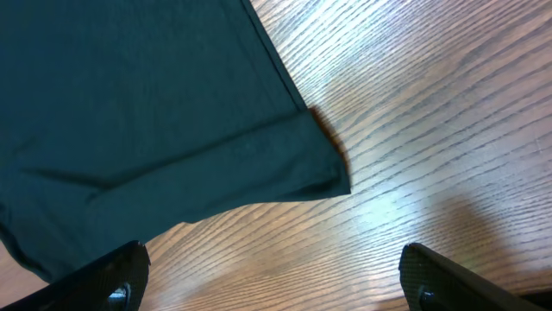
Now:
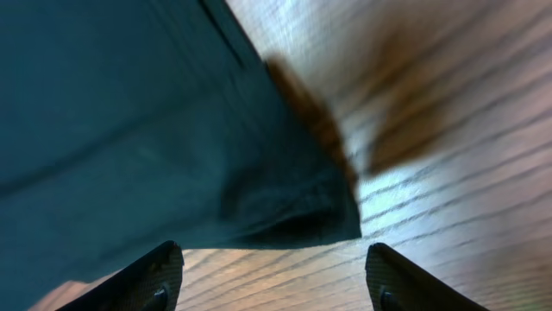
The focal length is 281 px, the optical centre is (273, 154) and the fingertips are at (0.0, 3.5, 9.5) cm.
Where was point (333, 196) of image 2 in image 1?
[336, 170]
